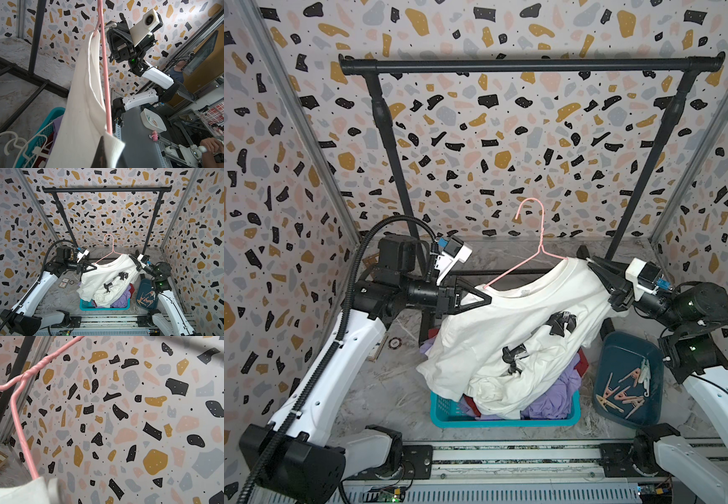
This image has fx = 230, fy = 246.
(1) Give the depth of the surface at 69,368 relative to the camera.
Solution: 82.1cm.
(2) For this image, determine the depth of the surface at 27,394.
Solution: 92.9cm.
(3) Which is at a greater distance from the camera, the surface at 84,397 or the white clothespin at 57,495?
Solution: The surface at 84,397.
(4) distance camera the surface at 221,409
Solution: 57.0cm.
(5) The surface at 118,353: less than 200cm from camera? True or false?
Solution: True.
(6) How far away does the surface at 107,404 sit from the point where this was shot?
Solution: 72.4cm.
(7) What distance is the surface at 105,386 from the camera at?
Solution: 73.1cm.
